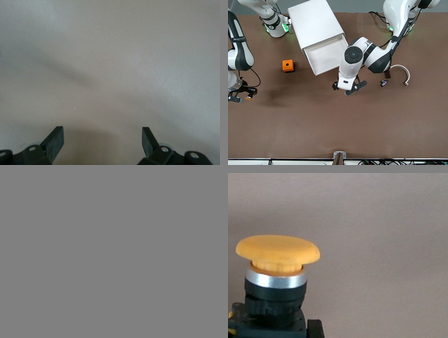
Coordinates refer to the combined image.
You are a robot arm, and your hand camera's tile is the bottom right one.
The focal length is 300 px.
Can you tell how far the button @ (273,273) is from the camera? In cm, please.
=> 12.6 centimetres
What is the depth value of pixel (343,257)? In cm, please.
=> 29.5 centimetres
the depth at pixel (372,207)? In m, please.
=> 0.289 metres
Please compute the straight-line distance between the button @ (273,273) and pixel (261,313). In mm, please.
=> 18 millimetres
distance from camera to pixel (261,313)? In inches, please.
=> 5.0 inches
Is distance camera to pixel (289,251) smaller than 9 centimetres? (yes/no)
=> no
